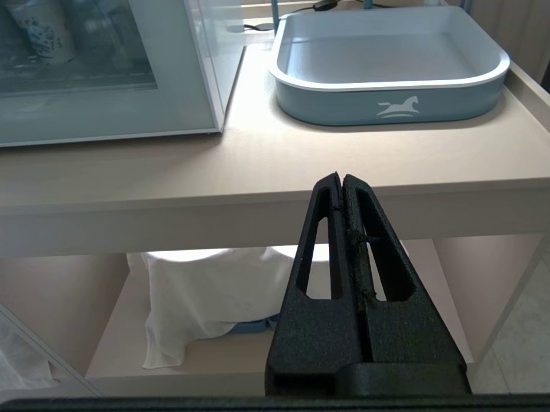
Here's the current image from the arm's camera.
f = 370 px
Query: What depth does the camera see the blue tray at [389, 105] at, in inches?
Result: 19.0
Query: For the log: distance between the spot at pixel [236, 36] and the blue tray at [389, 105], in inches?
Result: 12.6
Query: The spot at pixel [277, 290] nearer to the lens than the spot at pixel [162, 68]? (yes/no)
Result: No
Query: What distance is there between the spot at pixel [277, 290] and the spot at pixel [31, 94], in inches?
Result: 19.0
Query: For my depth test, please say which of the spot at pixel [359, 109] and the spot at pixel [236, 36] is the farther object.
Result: spot at pixel [236, 36]
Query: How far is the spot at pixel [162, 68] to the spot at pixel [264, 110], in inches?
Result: 6.3
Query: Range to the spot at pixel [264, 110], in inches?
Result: 22.1
